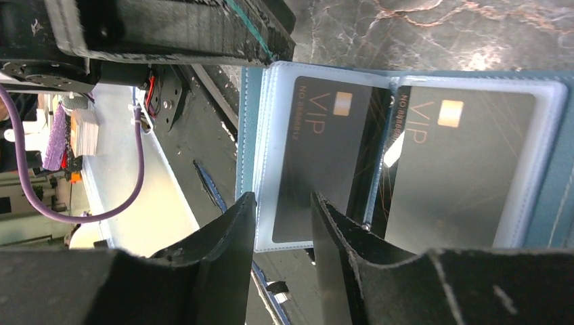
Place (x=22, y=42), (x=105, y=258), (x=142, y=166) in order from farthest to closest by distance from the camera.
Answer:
(x=142, y=166) → (x=22, y=42) → (x=105, y=258)

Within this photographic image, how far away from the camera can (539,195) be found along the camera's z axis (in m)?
0.109

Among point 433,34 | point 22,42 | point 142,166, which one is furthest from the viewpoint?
point 142,166

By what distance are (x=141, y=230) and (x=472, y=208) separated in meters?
0.467

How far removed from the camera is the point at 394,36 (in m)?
0.151

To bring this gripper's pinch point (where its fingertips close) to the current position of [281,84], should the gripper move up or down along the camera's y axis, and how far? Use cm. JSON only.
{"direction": "up", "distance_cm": 5.1}

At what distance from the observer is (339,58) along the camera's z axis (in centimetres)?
17.6

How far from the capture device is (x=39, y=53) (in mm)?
261

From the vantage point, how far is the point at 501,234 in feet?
0.379

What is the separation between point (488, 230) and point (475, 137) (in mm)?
39

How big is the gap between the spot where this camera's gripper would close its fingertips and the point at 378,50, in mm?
94

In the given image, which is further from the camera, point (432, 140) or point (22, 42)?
point (22, 42)

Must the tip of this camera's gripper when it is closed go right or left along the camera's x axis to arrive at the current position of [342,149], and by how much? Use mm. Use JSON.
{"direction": "right", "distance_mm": 30}

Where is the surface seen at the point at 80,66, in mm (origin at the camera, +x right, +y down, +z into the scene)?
(-204, -97, 288)

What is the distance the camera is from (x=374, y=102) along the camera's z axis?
0.148 meters

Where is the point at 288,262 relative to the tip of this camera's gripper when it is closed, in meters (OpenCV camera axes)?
(0.003, 0.058, 0.073)

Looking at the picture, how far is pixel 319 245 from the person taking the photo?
0.351 ft

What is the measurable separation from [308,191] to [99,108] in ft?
2.022

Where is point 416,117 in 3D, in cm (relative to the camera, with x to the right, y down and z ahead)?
(6.1, -2.1, 13.5)

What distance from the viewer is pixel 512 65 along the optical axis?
0.384ft

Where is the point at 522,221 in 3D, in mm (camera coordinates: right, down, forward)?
(91, 22, 111)

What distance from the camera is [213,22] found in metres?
0.114

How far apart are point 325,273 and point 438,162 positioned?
2.99 inches

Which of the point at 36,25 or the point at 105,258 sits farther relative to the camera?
the point at 36,25

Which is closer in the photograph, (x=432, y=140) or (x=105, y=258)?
(x=105, y=258)

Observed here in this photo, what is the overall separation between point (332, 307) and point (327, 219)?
0.029 metres

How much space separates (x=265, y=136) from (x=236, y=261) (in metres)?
0.061
